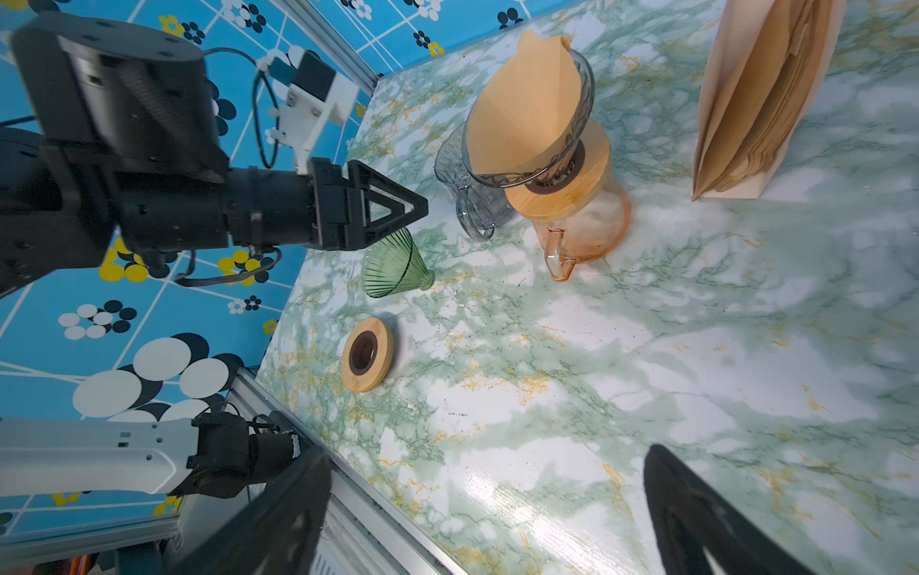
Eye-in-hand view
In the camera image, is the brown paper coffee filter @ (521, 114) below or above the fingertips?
In the camera image, the brown paper coffee filter @ (521, 114) is above the fingertips.
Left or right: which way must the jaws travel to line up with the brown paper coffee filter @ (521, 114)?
Looks like right.
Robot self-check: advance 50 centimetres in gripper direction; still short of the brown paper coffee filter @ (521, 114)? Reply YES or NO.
NO.
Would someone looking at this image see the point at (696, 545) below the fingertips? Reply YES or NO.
YES.
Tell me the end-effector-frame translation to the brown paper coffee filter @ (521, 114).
You'd move 3.4 centimetres to the right, 8.3 centimetres up and 24.2 centimetres forward.
